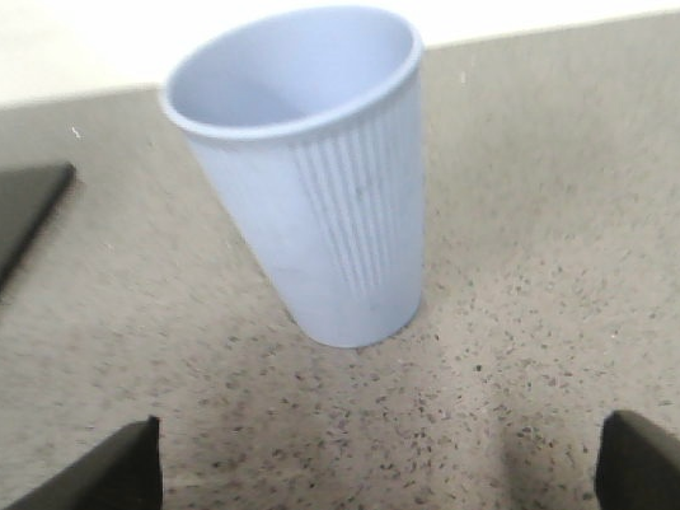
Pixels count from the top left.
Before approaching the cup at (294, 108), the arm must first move 3.2 centimeters left and 5.3 centimeters up.
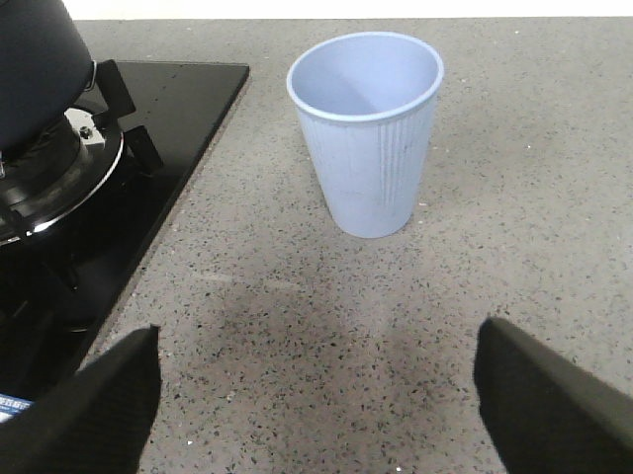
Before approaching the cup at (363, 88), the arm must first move 2.9 centimeters right and 4.6 centimeters up.
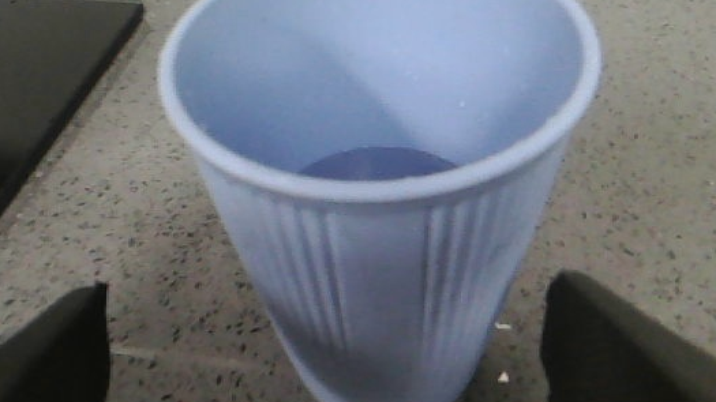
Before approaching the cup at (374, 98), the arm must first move 1.2 centimeters right and 2.1 centimeters up.
